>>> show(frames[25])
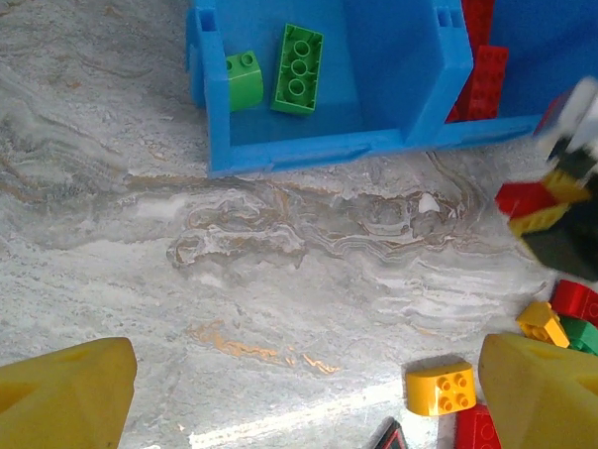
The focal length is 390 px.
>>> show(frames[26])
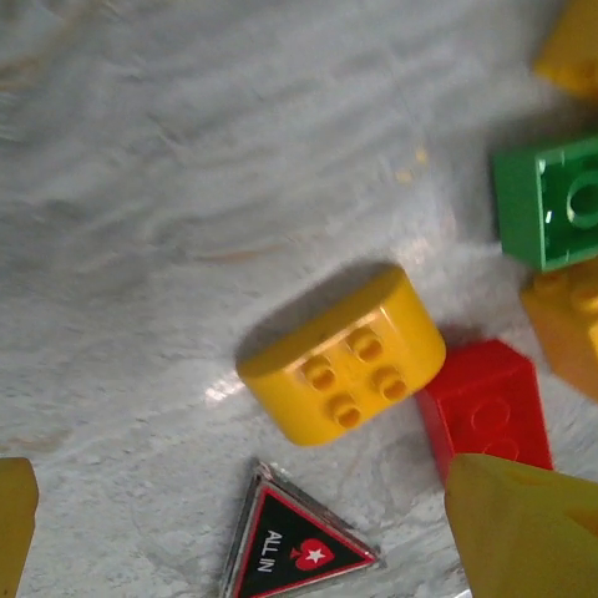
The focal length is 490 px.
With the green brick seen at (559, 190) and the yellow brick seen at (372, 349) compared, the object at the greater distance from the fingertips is the green brick.
